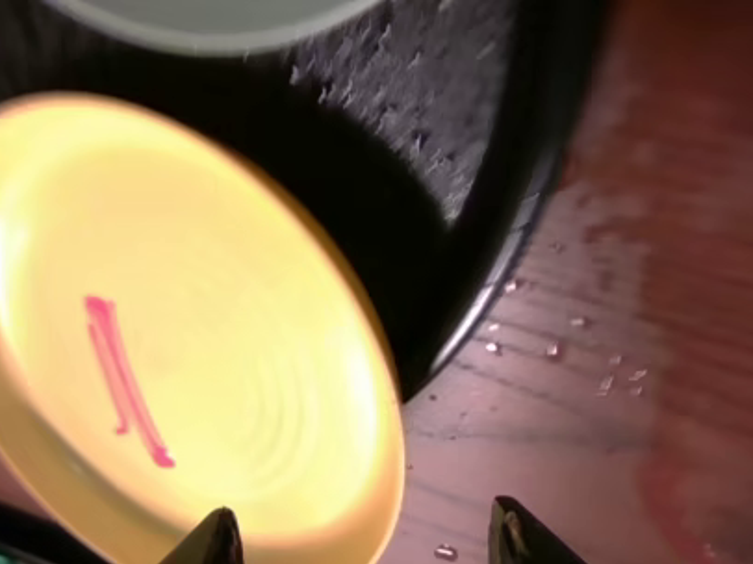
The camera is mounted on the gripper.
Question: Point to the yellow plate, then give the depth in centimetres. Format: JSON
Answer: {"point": [162, 353], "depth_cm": 21.4}

